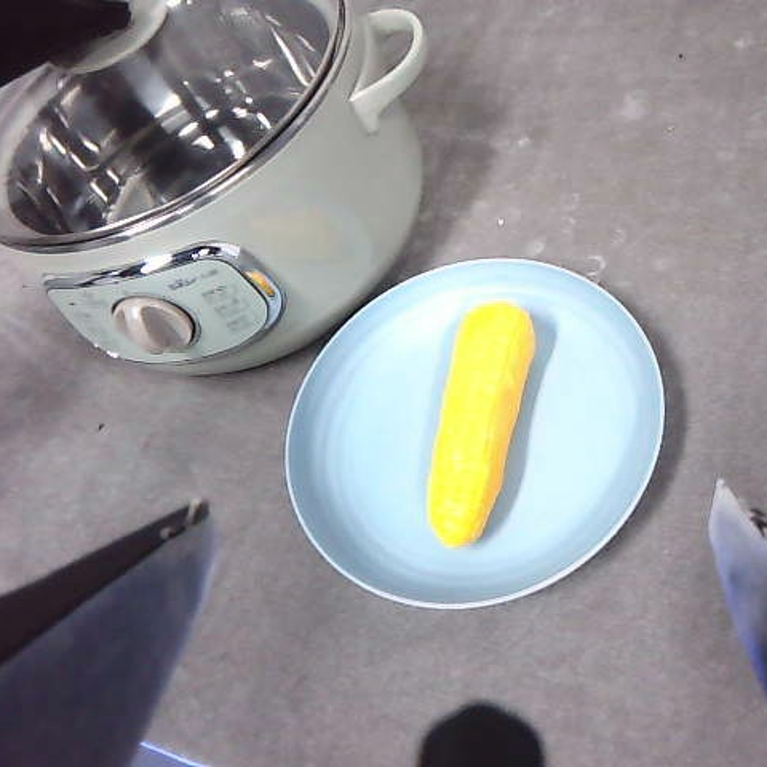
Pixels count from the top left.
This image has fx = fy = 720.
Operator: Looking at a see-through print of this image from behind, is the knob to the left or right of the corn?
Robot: Right.
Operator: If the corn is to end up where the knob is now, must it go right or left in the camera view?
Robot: Left.
